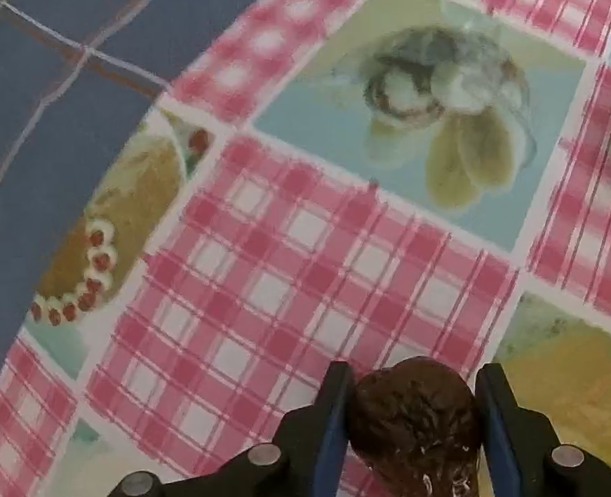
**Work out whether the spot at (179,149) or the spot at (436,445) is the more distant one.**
The spot at (179,149).

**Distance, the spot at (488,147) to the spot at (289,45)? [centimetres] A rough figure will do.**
10 cm.

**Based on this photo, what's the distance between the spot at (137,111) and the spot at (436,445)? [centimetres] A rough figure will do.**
18 cm.

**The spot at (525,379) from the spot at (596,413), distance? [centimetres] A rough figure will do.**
3 cm.

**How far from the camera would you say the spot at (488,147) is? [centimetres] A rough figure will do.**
15 cm.

